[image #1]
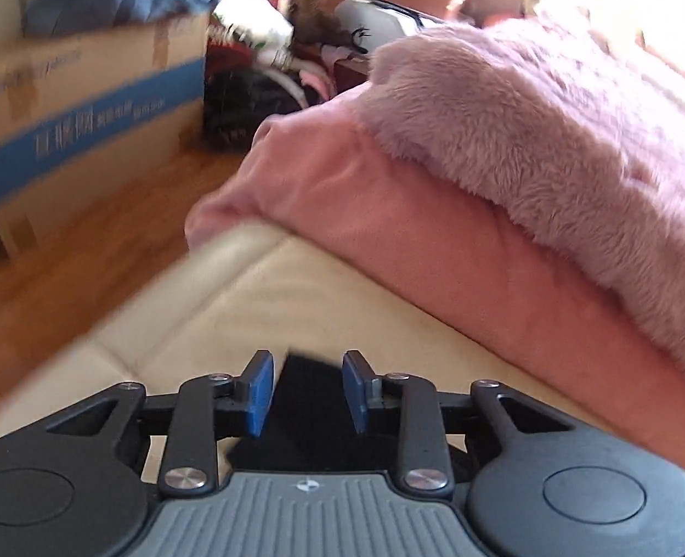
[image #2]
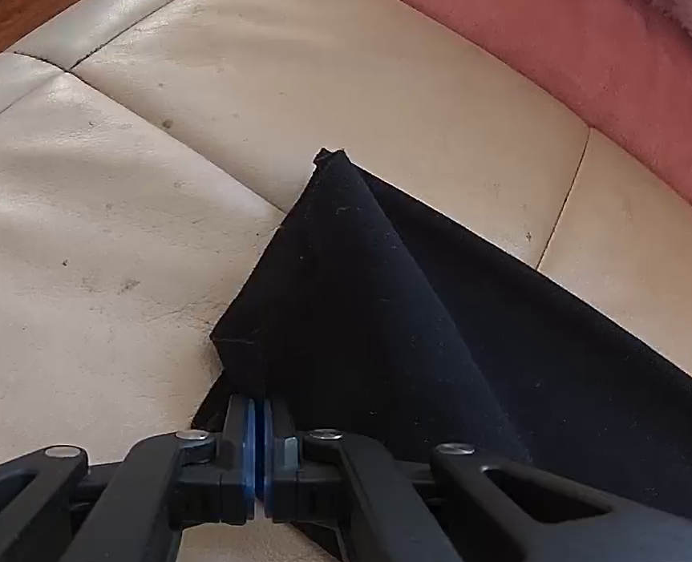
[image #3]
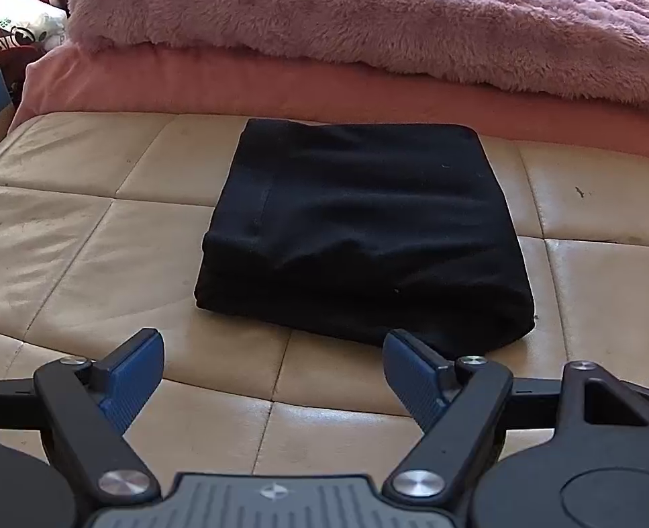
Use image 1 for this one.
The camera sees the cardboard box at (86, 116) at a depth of 681 millimeters.
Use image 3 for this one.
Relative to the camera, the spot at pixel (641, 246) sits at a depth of 389 millimeters.
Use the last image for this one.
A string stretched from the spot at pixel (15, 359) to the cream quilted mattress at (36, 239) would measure 133 millimeters.
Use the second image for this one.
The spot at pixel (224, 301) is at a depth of 172 millimeters.
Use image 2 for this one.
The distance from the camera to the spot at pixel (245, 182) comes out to 195 millimeters.
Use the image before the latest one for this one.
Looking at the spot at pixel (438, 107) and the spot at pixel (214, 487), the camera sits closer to the spot at pixel (214, 487).
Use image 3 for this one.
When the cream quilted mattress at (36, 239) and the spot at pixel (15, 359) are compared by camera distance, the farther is the cream quilted mattress at (36, 239).
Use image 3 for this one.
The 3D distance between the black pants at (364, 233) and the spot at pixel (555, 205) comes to 201 millimeters.
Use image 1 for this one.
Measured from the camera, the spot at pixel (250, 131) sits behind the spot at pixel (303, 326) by 803 millimeters.
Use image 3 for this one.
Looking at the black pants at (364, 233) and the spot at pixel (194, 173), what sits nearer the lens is the black pants at (364, 233).
